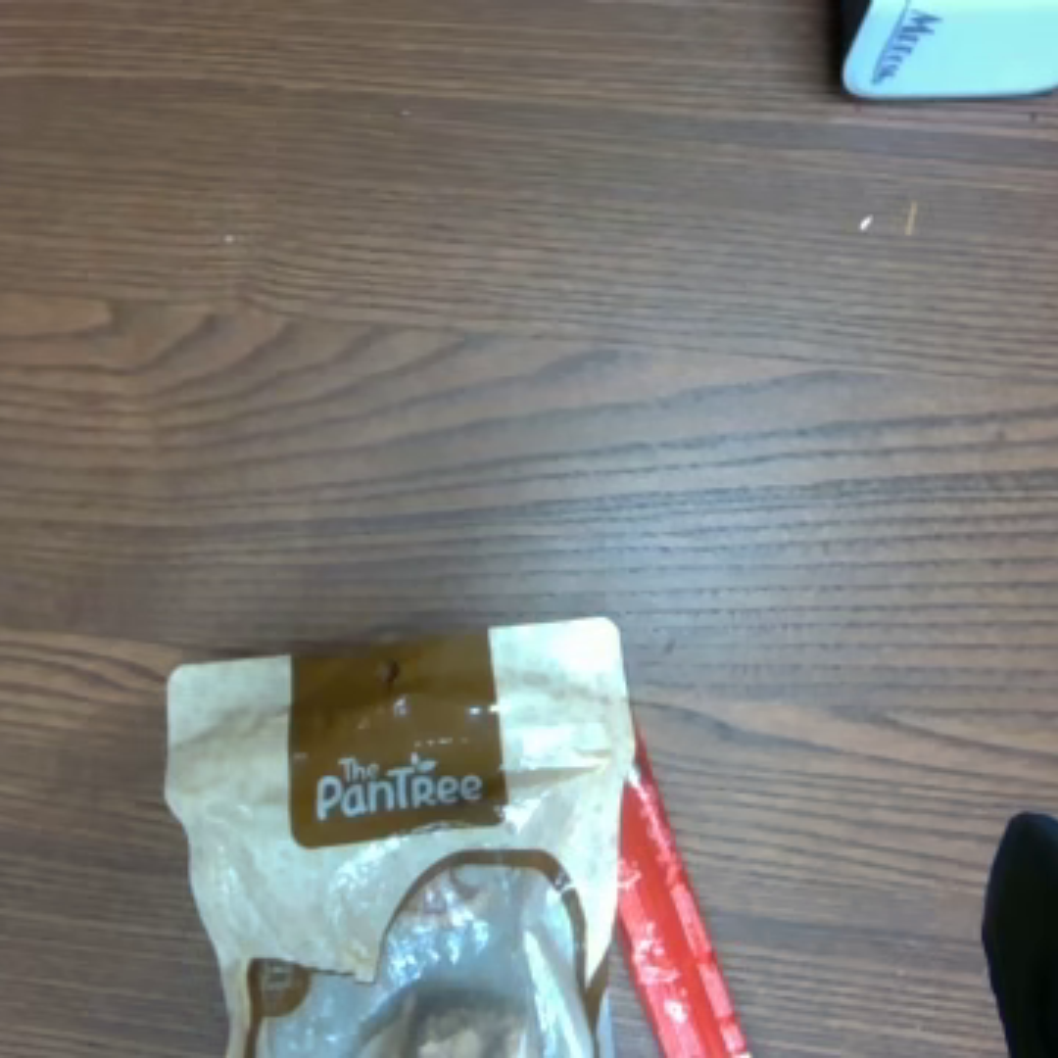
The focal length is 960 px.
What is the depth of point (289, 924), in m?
0.310
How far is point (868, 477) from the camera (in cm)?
33.8
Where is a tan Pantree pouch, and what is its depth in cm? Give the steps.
Location: (395, 777)
Edge pixels: (189, 839), (615, 839)
Span in the image = 615 - 189 = 426 px
Actual span: about 14.2 cm
Distance from the camera = focal length * actual span / span in the image = 960 * 14.2 / 426 = 32.0 cm
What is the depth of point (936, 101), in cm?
35.2
